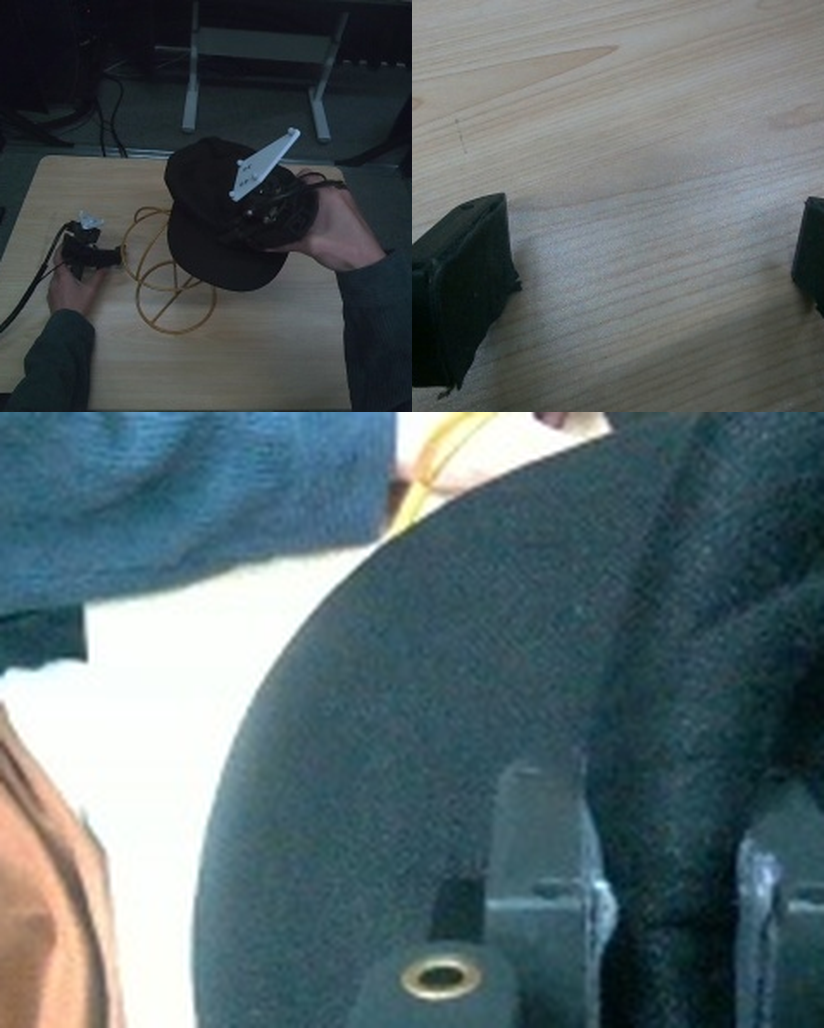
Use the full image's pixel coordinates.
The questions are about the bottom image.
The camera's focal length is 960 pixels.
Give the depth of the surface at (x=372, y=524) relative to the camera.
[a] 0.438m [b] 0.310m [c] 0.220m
a

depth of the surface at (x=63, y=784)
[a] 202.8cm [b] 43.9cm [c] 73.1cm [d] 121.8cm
b

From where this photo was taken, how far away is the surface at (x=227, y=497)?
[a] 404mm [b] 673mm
a

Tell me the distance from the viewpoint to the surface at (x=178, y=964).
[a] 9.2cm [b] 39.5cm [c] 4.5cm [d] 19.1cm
b

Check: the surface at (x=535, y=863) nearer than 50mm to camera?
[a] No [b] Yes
a

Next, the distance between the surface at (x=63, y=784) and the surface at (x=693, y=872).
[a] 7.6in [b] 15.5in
b

